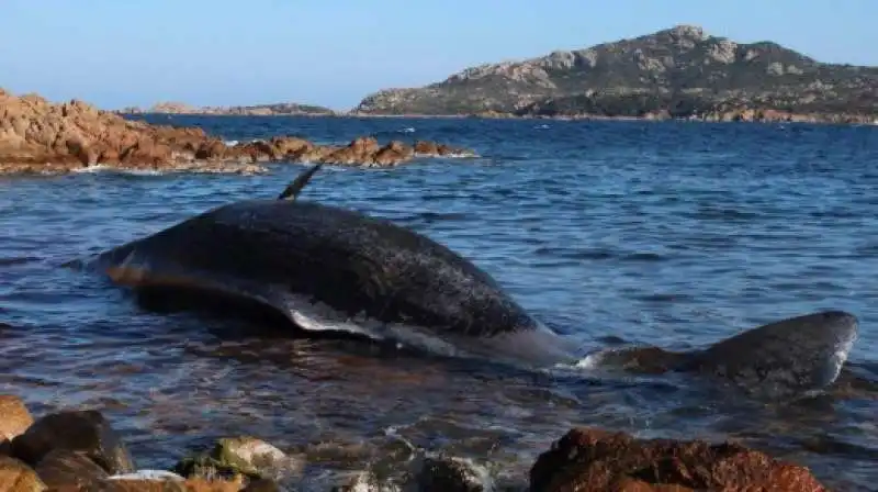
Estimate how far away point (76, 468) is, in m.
4.352
